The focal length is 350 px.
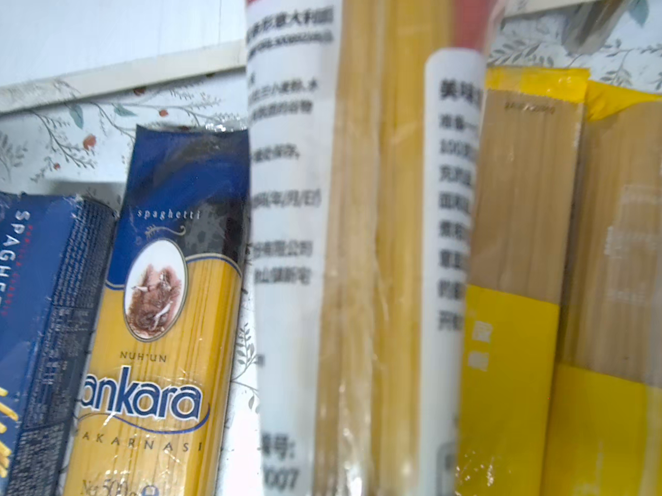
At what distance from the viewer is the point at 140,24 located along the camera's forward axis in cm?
20.8

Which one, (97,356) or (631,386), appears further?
(97,356)

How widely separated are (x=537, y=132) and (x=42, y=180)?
1.138 feet

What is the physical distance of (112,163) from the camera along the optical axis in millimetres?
275

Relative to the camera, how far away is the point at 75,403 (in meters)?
0.235

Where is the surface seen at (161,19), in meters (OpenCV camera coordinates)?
(-0.092, -0.117, 0.205)

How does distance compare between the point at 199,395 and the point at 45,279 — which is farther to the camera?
the point at 45,279

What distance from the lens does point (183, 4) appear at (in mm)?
204

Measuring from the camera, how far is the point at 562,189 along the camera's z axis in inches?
6.93

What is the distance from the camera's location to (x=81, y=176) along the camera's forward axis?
279 millimetres

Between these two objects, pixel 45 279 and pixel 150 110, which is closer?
pixel 45 279

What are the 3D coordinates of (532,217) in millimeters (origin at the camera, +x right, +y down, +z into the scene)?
(107, -15, 175)

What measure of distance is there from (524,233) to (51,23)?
29.3 cm

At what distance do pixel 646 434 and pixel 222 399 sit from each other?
21.2cm

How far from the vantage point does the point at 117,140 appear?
10.99 inches

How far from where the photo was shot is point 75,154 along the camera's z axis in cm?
28.5

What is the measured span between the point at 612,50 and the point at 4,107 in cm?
37.8

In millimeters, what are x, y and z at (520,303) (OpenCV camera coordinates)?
(96, 26, 166)

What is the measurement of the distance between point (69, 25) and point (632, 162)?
31.7 cm

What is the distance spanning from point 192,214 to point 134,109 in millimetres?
121

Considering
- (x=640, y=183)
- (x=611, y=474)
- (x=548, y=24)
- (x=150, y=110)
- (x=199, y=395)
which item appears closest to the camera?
(x=611, y=474)

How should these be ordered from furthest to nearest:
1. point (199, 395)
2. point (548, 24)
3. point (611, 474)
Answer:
1. point (548, 24)
2. point (199, 395)
3. point (611, 474)

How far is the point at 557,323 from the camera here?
0.537 feet
